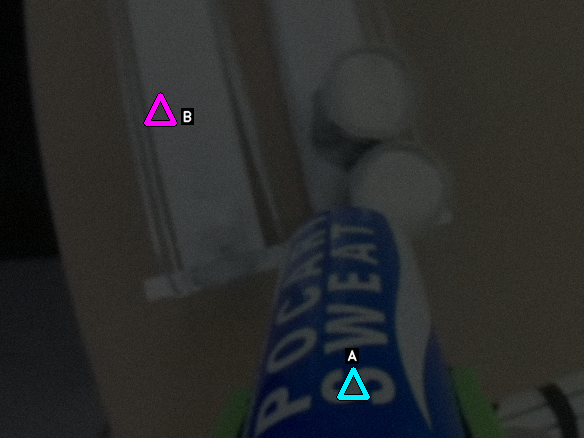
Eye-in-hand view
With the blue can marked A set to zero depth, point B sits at 333 mm.
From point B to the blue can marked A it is 373 mm.
